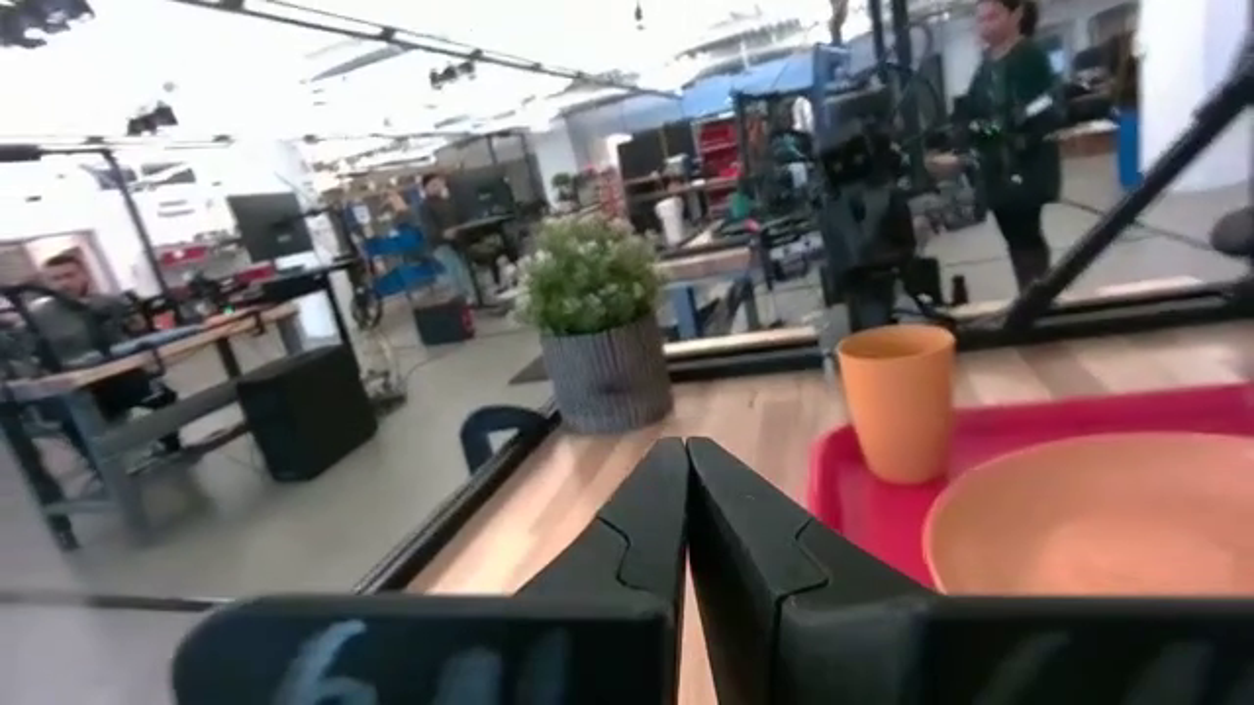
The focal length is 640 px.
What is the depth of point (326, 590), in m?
2.26
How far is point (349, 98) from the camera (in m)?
4.97
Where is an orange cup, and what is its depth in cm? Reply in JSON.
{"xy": [904, 412], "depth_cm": 43.8}
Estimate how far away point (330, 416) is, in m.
3.53
